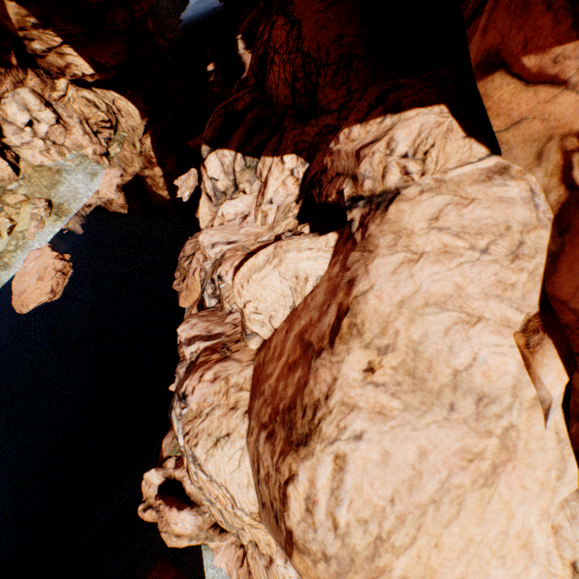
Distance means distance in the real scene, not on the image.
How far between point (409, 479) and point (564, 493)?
1.84 meters

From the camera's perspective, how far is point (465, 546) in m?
3.41

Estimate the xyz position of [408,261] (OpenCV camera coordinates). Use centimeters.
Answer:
(189, -45, 460)

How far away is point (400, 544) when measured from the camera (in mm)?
3402

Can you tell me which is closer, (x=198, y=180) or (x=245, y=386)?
(x=245, y=386)

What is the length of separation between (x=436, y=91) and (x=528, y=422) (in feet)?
22.3

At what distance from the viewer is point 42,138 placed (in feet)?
76.6

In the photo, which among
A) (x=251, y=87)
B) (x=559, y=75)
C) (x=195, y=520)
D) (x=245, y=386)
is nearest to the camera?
(x=559, y=75)

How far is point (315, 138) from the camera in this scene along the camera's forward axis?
35.5 ft

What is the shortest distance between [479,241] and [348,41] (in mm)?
9890

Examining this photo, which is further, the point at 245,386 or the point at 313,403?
the point at 245,386

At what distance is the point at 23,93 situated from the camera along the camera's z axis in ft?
69.9

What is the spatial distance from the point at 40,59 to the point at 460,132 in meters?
32.4

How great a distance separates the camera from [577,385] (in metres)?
3.60

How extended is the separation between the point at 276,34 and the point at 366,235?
11664 millimetres

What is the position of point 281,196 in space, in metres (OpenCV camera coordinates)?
(-0.30, -3.67, 11.47)

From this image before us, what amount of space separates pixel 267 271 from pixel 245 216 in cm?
719

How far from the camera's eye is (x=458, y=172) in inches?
203

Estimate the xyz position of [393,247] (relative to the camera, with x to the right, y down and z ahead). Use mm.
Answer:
(1730, -703, 4836)

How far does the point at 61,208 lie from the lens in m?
22.7

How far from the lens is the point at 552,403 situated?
140 inches

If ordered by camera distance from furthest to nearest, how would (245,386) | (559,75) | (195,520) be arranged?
(195,520) > (245,386) > (559,75)

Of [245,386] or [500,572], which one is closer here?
[500,572]
